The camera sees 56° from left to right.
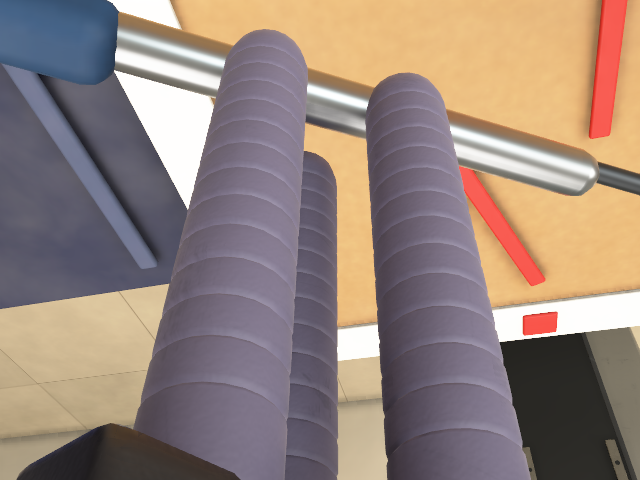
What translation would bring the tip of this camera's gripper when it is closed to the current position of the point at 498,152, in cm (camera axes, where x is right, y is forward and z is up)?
(3.8, -0.4, -1.1)

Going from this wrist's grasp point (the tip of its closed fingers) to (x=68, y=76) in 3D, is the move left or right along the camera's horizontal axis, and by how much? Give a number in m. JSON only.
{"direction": "left", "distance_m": 0.049}

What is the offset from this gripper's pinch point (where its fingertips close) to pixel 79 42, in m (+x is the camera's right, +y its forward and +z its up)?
(-0.045, -0.027, 0.006)

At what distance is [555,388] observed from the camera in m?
0.769

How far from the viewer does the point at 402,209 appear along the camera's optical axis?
0.318 feet

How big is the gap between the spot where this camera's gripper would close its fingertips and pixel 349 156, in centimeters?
11.3

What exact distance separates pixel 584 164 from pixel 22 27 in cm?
11.9

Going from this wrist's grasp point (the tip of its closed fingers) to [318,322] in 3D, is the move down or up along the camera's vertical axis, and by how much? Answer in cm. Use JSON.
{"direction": "down", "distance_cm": 4.5}

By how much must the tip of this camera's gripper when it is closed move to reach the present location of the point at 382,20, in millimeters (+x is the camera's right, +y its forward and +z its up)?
(20, 70, 45)

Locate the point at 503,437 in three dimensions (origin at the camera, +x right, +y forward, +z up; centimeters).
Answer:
(2.1, 7.0, -2.3)

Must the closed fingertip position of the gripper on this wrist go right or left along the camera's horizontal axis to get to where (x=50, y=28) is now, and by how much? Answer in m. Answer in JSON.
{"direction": "left", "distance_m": 0.050}

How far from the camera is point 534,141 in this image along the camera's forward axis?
0.446 feet

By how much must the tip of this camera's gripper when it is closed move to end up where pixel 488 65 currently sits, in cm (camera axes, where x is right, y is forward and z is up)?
(6.0, 8.2, 3.3)

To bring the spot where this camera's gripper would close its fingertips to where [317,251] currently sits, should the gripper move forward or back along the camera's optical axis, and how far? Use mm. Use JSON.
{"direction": "back", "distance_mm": 18}

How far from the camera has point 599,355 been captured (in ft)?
2.578

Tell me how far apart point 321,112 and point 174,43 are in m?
0.032

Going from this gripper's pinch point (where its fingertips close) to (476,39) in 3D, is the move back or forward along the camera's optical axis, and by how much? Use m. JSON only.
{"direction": "forward", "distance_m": 0.075}

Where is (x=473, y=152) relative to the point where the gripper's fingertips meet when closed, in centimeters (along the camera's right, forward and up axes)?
(3.3, -0.5, -1.1)

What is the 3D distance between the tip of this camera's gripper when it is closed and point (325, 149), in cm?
11.0
